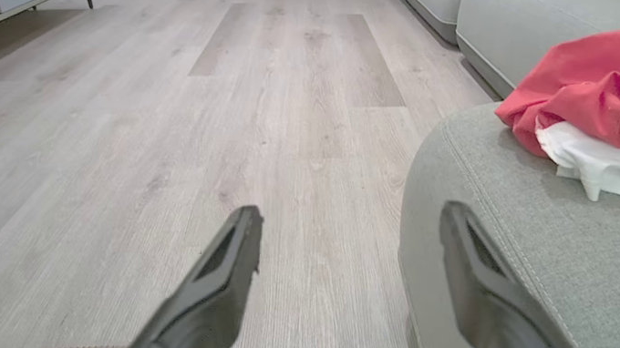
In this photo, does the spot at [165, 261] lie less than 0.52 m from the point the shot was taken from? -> no
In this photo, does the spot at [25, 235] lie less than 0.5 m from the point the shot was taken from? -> no
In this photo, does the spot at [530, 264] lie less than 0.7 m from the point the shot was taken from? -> yes
